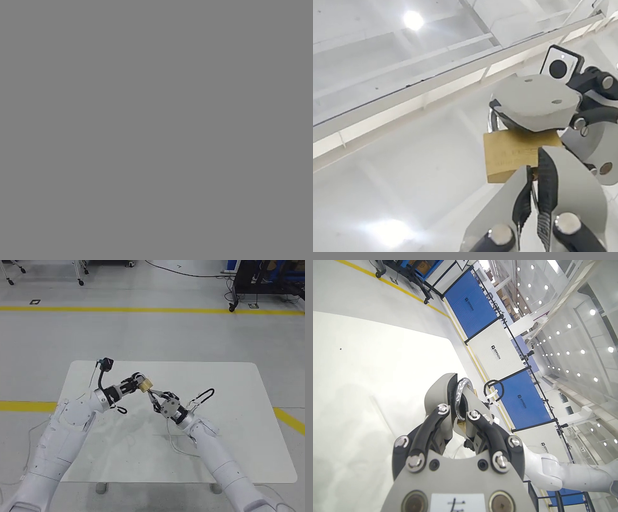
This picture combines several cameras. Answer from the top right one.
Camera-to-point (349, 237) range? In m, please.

2.2 meters

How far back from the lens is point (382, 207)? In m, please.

2.4 meters

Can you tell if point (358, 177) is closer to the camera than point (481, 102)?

Yes

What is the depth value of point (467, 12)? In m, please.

4.0 meters

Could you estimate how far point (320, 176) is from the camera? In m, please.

2.4 meters

